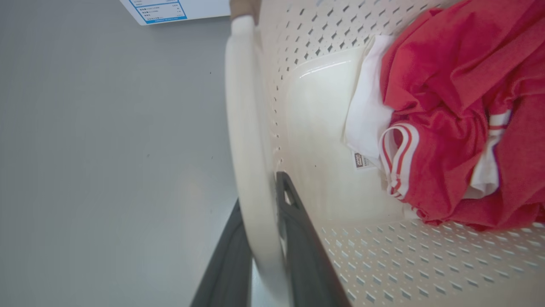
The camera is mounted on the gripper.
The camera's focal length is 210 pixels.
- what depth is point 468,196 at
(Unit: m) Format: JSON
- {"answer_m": 0.179}
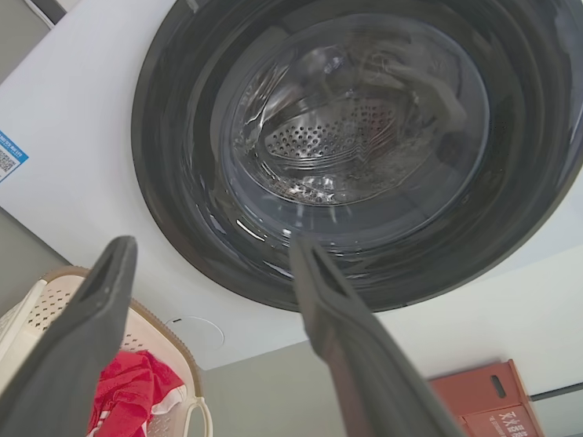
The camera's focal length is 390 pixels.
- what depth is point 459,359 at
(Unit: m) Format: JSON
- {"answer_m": 1.629}
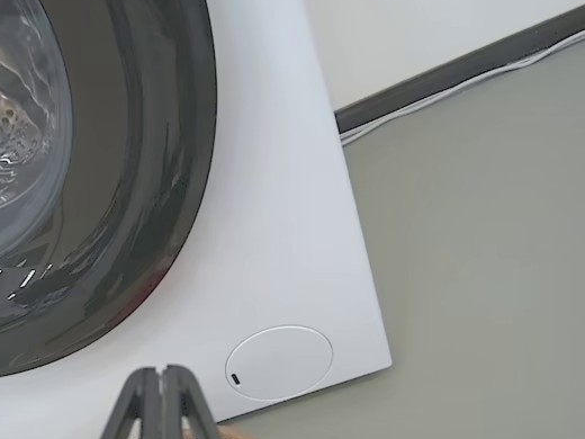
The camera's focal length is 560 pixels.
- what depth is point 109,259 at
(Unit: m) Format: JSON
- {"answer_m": 0.405}
